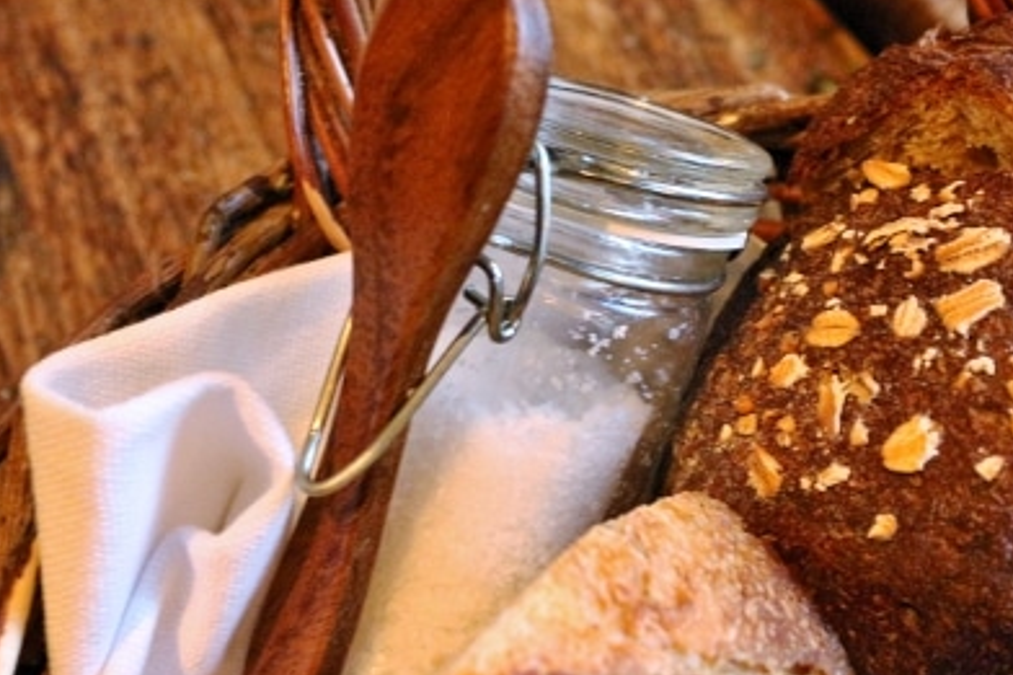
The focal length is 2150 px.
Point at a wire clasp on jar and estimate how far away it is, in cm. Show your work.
Position in the image: (484, 316)
Opposite edges: (301, 490), (549, 153)
Size in the image = sqrt((549 - 301)^2 + (490 - 153)^2) = 418 px
Real size: about 8.4 cm
Distance from the camera = focal length * real size / size in the image = 2150 * 8.4 / 418 = 43.2 cm
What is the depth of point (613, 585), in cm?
40.7
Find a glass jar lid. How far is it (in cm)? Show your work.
Position in the image: (639, 190)
Opposite edges: (525, 174), (755, 215)
Size in the image = sqrt((755 - 525)^2 + (215 - 174)^2) = 234 px
Real size: about 4.9 cm
Distance from the camera = focal length * real size / size in the image = 2150 * 4.9 / 234 = 45.0 cm
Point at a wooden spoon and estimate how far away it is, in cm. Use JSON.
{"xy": [399, 278], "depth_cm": 40.4}
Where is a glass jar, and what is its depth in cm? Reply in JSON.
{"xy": [554, 376], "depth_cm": 47.1}
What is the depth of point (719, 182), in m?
0.46
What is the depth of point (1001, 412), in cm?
43.0
